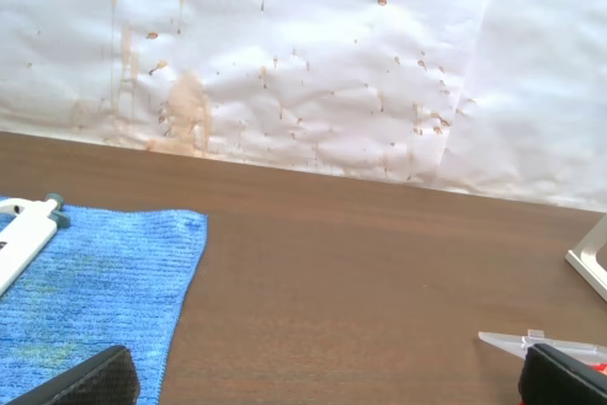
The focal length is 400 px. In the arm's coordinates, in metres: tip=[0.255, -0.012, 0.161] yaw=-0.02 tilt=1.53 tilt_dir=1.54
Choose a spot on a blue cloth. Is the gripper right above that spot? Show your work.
Blue cloth: at (94, 299)
Where the gripper would land: below the picture
Offset right in the picture ≈ -0.166 m
Offset up in the picture ≈ 0.174 m
Picture right, in the arm's axes = (cos(yaw), sin(yaw)) = (cos(-0.02), sin(-0.02)) = (1.000, -0.020)
Picture up, in the arm's axes = (-sin(yaw), cos(yaw)) = (0.020, 1.000)
Move = offset right · picture right + offset up · picture up = -0.166 · (1.000, -0.020) + 0.174 · (0.020, 1.000) = (-0.163, 0.177) m
New position = tip + move = (0.255, -0.012) + (-0.163, 0.177) = (0.092, 0.165) m
Distance to move = √((-0.163)² + 0.177²) = 0.241 m
Lined up (within 0.02 m)? 0.241 ≥ 0.02, so no
